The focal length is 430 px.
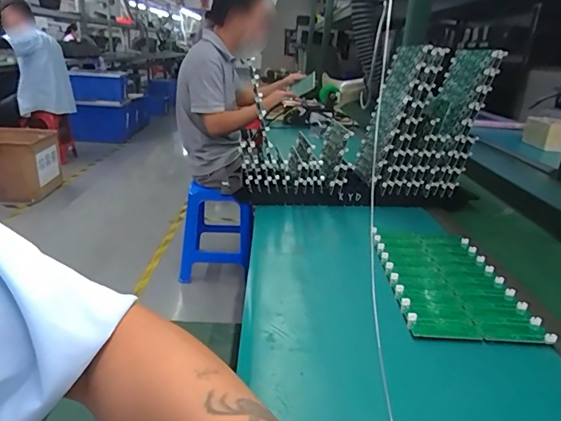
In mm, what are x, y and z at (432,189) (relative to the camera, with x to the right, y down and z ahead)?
(271, -38, 774)

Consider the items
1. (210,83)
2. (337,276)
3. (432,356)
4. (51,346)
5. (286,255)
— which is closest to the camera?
(51,346)

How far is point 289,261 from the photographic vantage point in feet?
1.901

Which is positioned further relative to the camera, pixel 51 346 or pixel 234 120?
pixel 234 120

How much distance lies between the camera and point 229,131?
1.752m

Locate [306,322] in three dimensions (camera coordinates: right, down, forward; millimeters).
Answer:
(31, 133, 516)

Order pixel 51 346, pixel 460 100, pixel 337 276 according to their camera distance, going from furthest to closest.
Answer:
pixel 460 100, pixel 337 276, pixel 51 346

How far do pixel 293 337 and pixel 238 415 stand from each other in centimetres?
32.2

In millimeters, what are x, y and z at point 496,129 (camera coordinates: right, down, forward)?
(887, -332, 1782)

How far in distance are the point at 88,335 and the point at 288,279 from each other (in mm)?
313

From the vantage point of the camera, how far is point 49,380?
0.261 m

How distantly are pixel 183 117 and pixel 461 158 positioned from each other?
1263mm

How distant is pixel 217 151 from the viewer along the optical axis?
5.748 feet

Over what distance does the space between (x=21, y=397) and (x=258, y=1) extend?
164.0cm

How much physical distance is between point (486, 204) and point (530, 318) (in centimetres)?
43.5

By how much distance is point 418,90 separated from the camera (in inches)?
27.73

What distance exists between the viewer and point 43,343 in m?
0.256

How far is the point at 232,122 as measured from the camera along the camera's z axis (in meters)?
1.720

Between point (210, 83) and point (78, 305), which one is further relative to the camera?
point (210, 83)

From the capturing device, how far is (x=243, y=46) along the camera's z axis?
1647mm

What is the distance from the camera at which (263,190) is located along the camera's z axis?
749 mm

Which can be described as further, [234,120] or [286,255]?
[234,120]

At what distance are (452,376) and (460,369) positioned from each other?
0.013 metres
